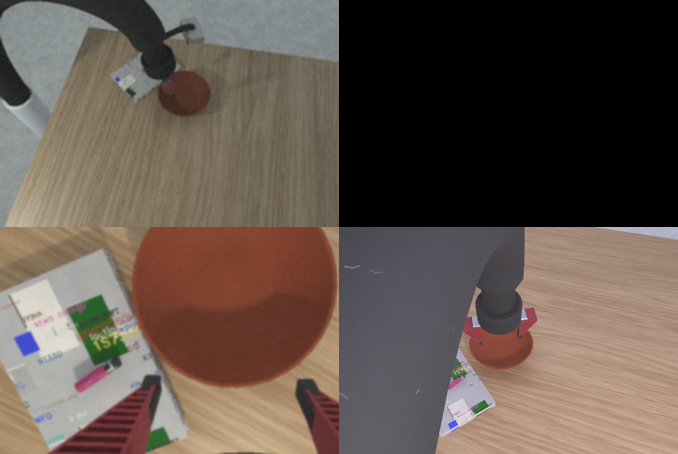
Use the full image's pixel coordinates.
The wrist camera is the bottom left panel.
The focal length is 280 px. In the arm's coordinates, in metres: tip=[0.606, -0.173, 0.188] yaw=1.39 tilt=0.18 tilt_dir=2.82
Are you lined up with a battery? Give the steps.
Battery: at (97, 374)
Spot straight below the gripper: (219, 338)
Error right in the picture ≈ -0.105 m
Error up in the picture ≈ -0.028 m
Picture right, in the arm's axes = (cos(yaw), sin(yaw)) = (cos(1.39), sin(1.39)) = (0.180, 0.984)
Picture up, in the arm's axes = (-sin(yaw), cos(yaw)) = (-0.984, 0.180)
Move = error right × picture right + error up × picture up = -0.105 × (0.180, 0.984) + (-0.028) × (-0.984, 0.180) = (0.009, -0.108) m
Target = tip + move = (0.606, -0.173) + (0.009, -0.108) = (0.615, -0.281) m
Length of the move = √(0.009² + (-0.108)²) = 0.108 m
Lined up (within 0.02 m)? 0.108 ≥ 0.02, so no
